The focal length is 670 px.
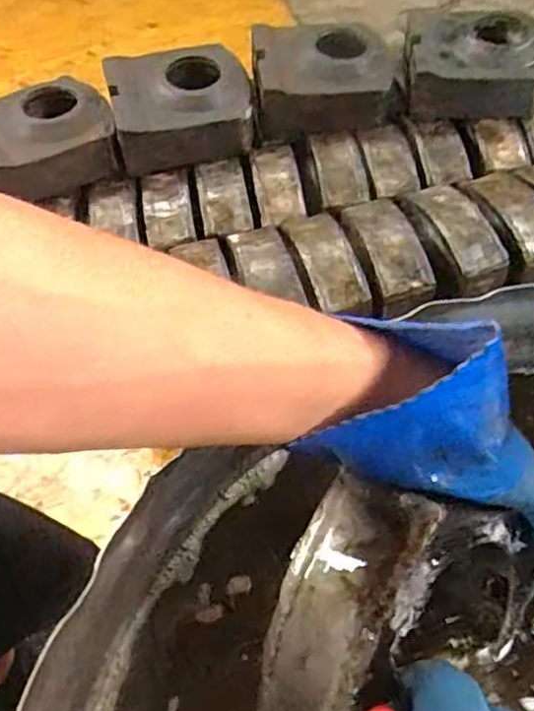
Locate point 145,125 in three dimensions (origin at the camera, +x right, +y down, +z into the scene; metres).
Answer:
(-0.162, -0.305, 0.905)

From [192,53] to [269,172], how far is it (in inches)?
8.20

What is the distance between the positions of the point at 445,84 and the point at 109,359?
0.828m

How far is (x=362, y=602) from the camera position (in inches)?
12.04

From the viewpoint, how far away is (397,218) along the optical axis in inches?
32.89

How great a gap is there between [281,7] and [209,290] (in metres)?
1.629

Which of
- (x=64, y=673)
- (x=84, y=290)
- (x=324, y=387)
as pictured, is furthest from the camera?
(x=64, y=673)

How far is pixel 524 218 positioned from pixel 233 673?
651 mm

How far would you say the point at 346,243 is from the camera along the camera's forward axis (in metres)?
0.812

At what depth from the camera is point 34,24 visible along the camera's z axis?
1.615 m

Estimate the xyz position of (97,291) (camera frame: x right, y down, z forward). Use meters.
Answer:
(-0.056, -0.021, 0.221)

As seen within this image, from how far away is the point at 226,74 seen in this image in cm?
94.1

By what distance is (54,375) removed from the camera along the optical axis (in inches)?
8.66

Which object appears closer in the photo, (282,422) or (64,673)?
(282,422)

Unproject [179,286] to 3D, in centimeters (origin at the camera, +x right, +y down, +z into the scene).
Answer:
(-3.2, -2.5, 24.5)

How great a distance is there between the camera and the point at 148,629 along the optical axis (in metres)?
0.416

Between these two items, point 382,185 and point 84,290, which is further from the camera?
point 382,185

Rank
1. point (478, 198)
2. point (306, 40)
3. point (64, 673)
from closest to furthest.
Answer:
point (64, 673) < point (478, 198) < point (306, 40)

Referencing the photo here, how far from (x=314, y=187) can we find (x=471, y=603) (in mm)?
624

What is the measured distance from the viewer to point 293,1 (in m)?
1.661

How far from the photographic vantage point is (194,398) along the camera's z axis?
25.3 centimetres

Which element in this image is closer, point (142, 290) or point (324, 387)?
point (142, 290)

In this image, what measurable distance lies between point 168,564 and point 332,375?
0.221 metres
